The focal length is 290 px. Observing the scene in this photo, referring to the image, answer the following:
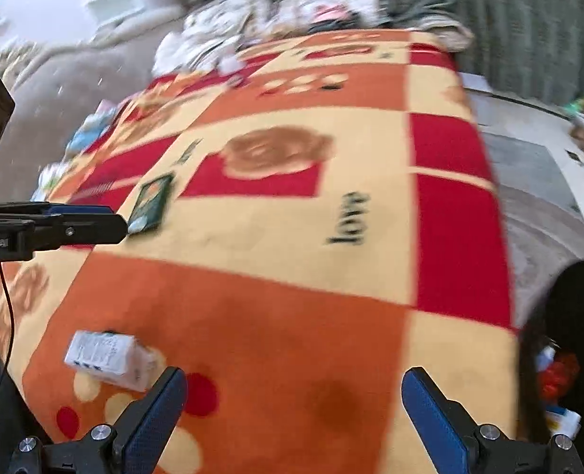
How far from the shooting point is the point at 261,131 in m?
0.359

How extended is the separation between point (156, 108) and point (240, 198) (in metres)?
0.823

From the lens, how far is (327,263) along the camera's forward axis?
197mm

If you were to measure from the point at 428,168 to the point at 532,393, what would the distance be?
20.0cm

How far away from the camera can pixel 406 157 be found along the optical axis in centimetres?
25.7

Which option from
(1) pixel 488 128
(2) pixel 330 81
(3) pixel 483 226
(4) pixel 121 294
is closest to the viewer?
(3) pixel 483 226

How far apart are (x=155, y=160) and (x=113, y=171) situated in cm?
11.9

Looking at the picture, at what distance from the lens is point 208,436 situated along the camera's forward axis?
0.438ft

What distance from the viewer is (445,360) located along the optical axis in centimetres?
13.4

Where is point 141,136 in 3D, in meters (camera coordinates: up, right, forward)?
(0.219, -0.303, 0.524)

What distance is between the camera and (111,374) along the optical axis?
0.146 metres

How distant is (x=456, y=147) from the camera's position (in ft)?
0.845

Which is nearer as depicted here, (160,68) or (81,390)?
(81,390)

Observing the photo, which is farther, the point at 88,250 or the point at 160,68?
the point at 160,68

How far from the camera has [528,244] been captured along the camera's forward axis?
68.4cm

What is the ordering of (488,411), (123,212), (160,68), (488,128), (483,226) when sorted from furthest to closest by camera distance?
(160,68) → (488,128) → (123,212) → (483,226) → (488,411)

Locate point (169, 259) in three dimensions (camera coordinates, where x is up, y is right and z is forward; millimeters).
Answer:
(-17, -107, 241)

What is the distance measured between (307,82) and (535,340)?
484 millimetres

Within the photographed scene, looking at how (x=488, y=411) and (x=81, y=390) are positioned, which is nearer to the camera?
(x=488, y=411)

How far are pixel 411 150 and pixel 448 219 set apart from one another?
0.321 ft

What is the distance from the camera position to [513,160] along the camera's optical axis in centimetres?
94.8

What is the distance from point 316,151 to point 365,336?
0.203m

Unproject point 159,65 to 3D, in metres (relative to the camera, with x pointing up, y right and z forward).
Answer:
(1.080, -0.770, 1.423)
